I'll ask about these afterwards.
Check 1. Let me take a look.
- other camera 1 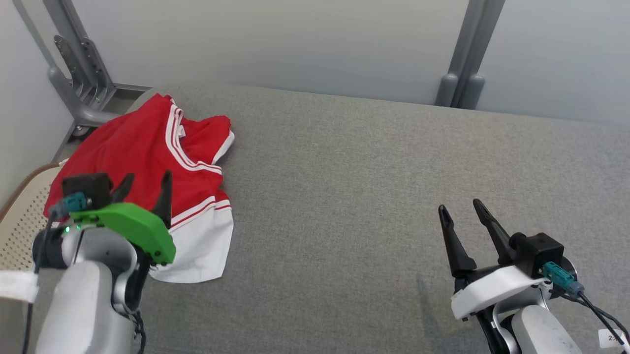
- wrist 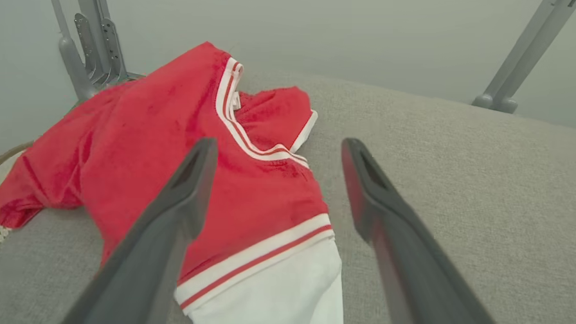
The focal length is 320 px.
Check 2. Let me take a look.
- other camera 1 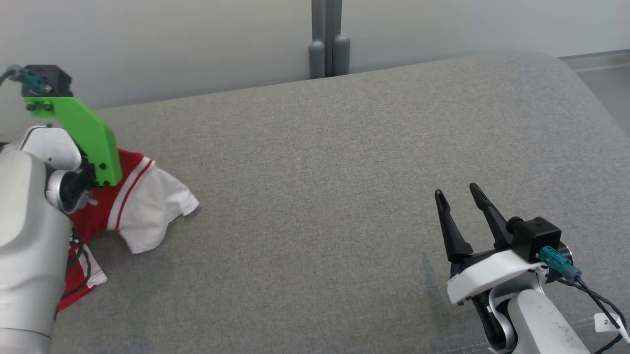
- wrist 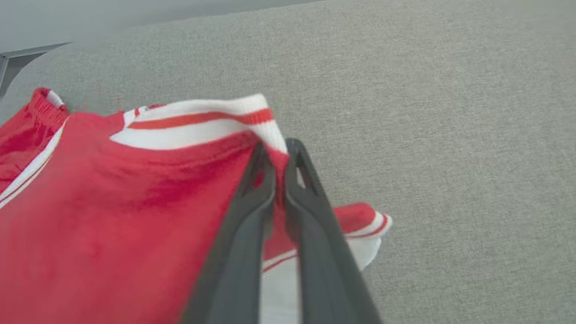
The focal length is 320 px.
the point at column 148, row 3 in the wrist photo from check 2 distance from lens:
60.5 cm
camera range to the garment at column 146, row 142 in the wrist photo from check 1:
24.6 cm
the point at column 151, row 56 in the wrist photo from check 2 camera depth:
33.1 cm
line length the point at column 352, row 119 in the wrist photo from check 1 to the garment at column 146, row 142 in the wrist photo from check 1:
25.6 cm
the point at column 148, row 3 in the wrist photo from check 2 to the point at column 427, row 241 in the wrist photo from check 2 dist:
65.7 cm
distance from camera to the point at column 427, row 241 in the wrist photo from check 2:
26.5 cm
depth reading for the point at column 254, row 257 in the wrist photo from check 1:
22.4 cm
